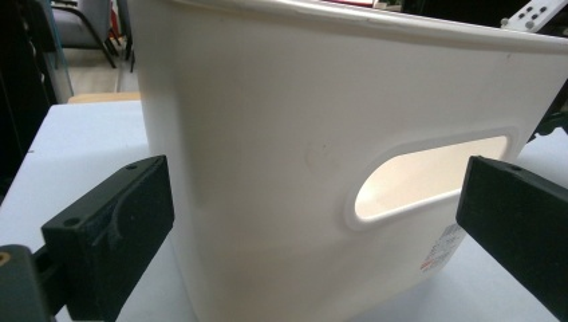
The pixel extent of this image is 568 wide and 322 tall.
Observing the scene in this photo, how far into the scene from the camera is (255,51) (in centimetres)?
6.0

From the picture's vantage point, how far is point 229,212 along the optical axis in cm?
8.1

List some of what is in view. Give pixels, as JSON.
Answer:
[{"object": "bin", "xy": [268, 101]}]

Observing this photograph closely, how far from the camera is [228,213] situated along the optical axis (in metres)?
0.08
